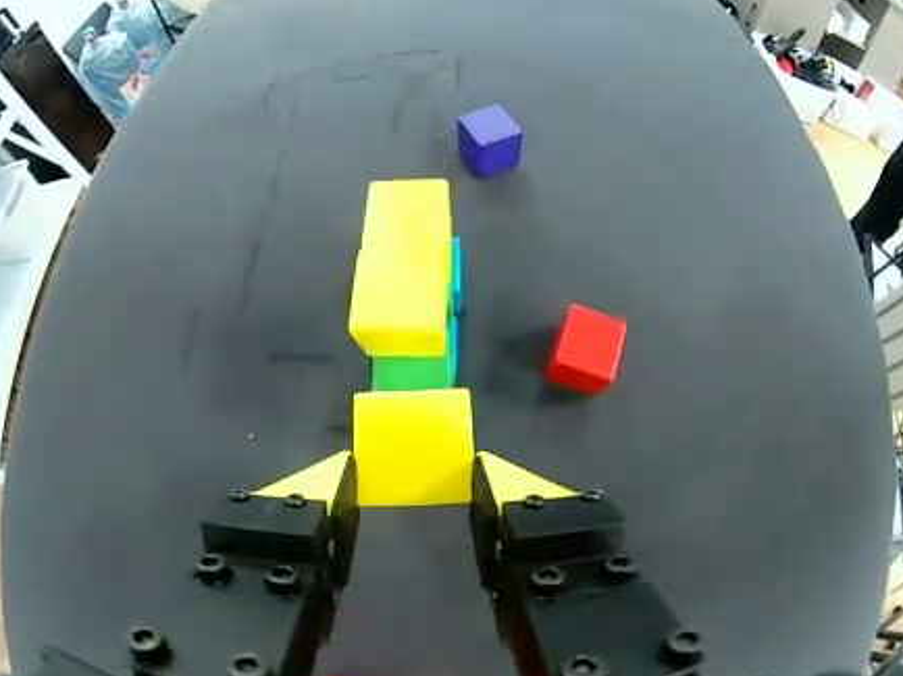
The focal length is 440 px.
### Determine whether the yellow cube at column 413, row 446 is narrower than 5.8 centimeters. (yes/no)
yes

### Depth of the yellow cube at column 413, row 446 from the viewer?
10.3 centimeters

